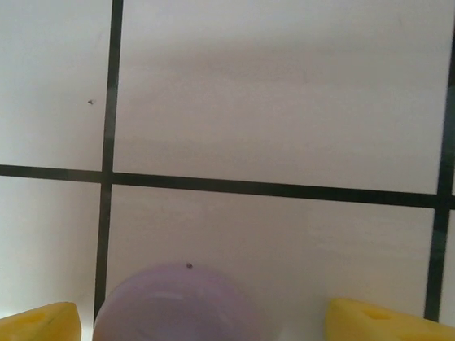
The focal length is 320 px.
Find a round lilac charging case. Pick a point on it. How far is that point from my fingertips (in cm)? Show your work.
Where the fingertips would meet: pixel (201, 317), depth ~ 9.3 cm
Round lilac charging case: pixel (178, 329), depth ~ 8.5 cm
Forward = object depth - fingertip depth = 8.5 - 9.3 = -0.8 cm
Right of the fingertips ~ -0.6 cm
Down from the fingertips ~ 0.0 cm
Distance = sqrt(forward**2 + right**2 + down**2) = sqrt((-0.8)**2 + (-0.6)**2 + 0.0**2) = 1.0 cm
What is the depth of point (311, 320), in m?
0.10
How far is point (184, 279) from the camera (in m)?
0.09
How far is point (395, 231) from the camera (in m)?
0.09
